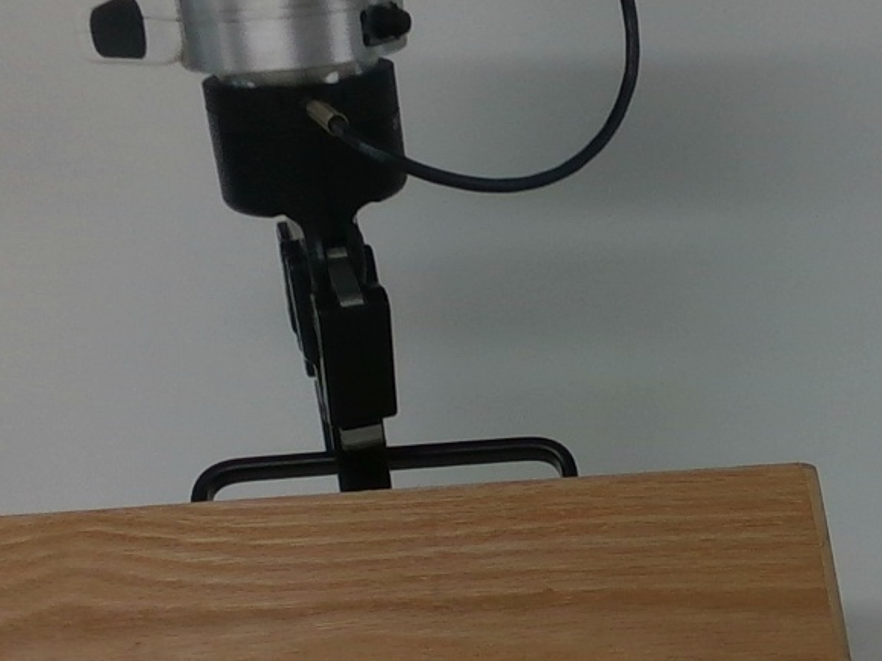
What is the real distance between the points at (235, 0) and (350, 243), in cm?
9.9
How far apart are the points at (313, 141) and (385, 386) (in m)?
0.10
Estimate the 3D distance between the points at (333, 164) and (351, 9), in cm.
5.8
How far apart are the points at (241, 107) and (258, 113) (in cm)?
0.7
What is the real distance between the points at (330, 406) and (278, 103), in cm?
11.7
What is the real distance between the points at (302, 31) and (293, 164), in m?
0.05
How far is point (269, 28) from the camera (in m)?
0.49
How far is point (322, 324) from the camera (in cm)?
50.5
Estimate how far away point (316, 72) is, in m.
0.51
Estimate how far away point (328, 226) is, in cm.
52.3
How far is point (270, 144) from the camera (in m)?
0.51
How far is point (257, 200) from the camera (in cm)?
52.2
